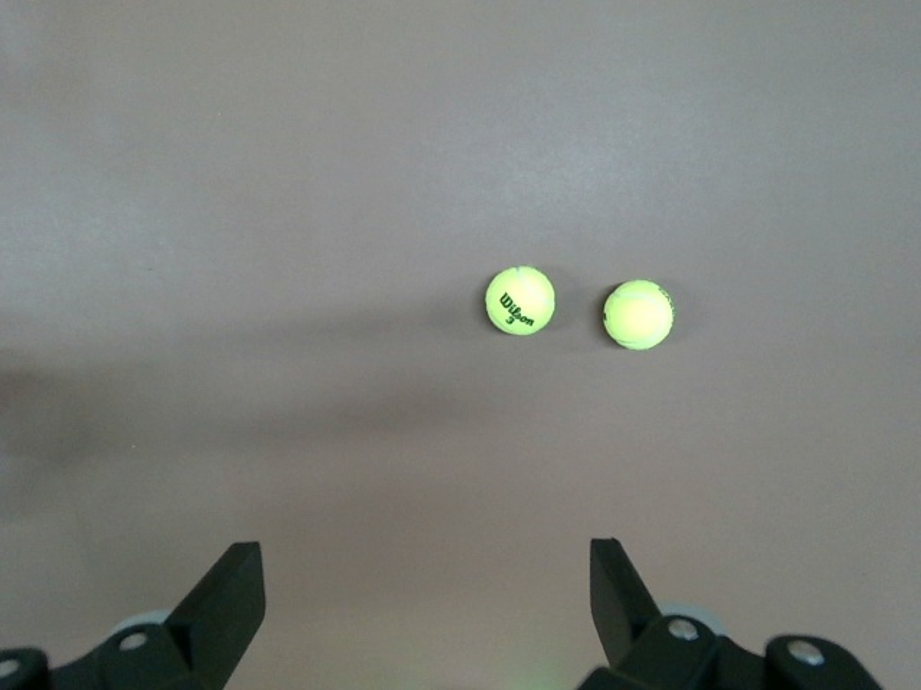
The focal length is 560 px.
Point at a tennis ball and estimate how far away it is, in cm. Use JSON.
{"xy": [520, 293], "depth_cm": 51.9}
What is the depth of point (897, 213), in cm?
54.9
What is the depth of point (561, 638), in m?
0.66
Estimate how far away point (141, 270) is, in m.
0.59
